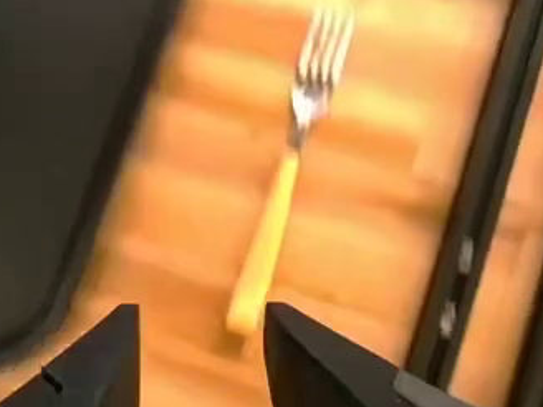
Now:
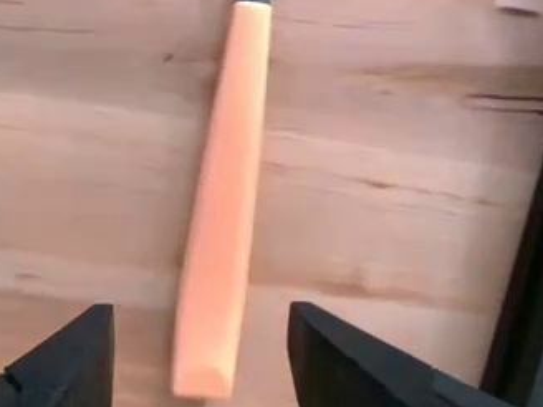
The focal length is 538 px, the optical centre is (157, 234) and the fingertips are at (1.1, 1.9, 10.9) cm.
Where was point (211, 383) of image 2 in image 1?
[246, 326]
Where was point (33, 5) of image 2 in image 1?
[200, 139]
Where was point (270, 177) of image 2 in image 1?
[293, 236]
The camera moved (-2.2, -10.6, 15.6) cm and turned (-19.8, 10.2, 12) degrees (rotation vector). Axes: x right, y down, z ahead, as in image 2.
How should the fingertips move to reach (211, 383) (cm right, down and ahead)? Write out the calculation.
Match in image 1: (246, 326)
Lens distortion: small
With the camera's turn undone = (246, 326) rotated by (19.8, -10.2, -12) degrees = (147, 129)
Parallax in y = 129 − 383 = -254 px
Pixels from centre = 129 − 234 = -105 px
Depth = (focal length × move down − pixels from centre × move ahead) / parallax = (538 × (-10.6) − (-105) × 15.6) / (-254) = (-5702.8 − (-1638)) / (-254) = -4064.8 / (-254) = 16.0 cm
Right of the camera = (x − centre x) × depth / focal length = (211 − 157) × 16.0 / 538 = 1.6 cm
Down from the camera = (y − centre y) × depth / focal length = (383 − 234) × 16.0 / 538 = 4.4 cm
From the fingertips = (right, down, depth) − fingertips = (1.6, 4.4, 16.0) − (1.1, 1.9, 10.9) = (0.5, 2.5, 5.1) cm
Between the fingers? no
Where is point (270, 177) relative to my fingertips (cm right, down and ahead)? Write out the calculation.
Match in image 1: (293, 236)
Lens distortion: small
With the camera's turn undone = (293, 236) rotated by (19.8, -10.2, -12) degrees = (177, 26)
Parallax in y = 26 − 177 = -151 px
Pixels from centre = 26 − 234 = -208 px
Depth = (focal length × move down − pixels from centre × move ahead) / parallax = (538 × (-10.6) − (-208) × 15.6) / (-151) = (-5702.8 − (-3244.8)) / (-151) = -2458 / (-151) = 16.3 cm
Right of the camera = (x − centre x) × depth / focal length = (270 − 157) × 16.3 / 538 = 3.4 cm
Down from the camera = (y − centre y) × depth / focal length = (177 − 234) × 16.3 / 538 = -1.7 cm
From the fingertips = (right, down, depth) − fingertips = (3.4, -1.7, 16.3) − (1.1, 1.9, 10.9) = (2.3, -3.6, 5.4) cm
Between the fingers? no
